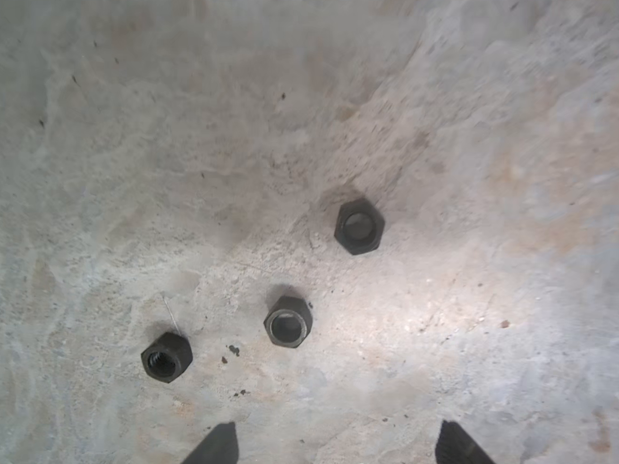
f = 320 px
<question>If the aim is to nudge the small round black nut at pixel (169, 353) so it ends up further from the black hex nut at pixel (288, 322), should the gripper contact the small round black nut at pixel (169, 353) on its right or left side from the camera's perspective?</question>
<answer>right</answer>
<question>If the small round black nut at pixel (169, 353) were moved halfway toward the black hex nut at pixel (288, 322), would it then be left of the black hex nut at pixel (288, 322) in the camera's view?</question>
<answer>yes</answer>
